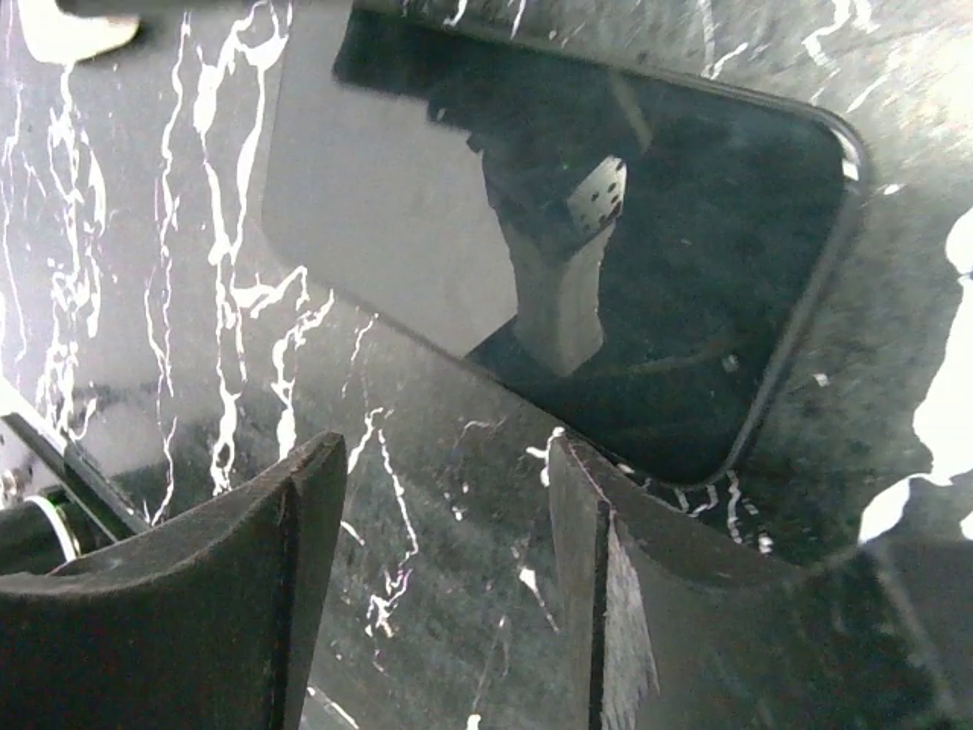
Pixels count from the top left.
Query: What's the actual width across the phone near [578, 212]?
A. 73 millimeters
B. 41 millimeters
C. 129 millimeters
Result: A.
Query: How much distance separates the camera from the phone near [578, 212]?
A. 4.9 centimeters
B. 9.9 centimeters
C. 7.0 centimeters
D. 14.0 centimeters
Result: D.
